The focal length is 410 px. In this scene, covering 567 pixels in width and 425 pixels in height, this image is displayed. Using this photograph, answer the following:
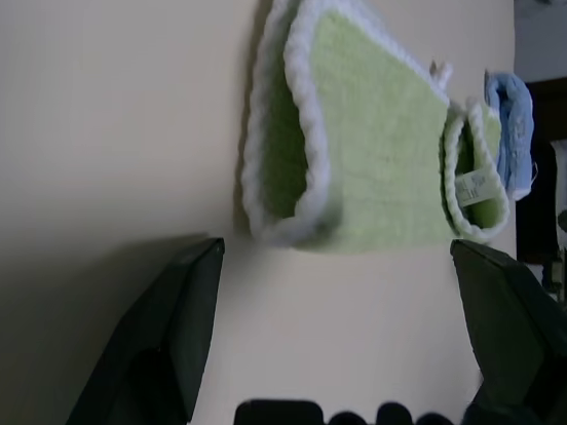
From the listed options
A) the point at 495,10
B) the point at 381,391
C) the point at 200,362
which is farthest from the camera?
the point at 495,10

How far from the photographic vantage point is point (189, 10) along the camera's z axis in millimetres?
142

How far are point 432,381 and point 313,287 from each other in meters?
0.228

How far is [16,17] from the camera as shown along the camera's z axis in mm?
100

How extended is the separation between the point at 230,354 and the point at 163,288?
8.0cm

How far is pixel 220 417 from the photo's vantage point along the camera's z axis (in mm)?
155

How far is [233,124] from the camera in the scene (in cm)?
15.9

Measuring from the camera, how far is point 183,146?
0.140 metres

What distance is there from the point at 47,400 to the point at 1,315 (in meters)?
0.026

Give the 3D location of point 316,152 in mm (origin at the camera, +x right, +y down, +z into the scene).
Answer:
(12, -21, 141)

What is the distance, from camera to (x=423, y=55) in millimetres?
347

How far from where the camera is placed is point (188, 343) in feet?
0.291

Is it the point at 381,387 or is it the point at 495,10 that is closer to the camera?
the point at 381,387

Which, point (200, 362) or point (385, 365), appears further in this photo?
point (385, 365)

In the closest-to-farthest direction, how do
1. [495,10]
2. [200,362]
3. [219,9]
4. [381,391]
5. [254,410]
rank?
1. [254,410]
2. [200,362]
3. [219,9]
4. [381,391]
5. [495,10]

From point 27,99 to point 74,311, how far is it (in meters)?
0.057

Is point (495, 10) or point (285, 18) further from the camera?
point (495, 10)

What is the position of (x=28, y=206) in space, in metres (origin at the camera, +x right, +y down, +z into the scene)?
(-0.064, -0.001, 0.103)

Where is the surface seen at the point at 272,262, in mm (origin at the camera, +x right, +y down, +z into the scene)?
(-5, 22, 179)

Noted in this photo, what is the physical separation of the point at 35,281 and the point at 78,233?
0.052 ft

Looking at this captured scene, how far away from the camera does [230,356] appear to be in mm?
159

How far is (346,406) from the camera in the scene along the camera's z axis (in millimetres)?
233

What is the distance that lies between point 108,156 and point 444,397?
0.396m
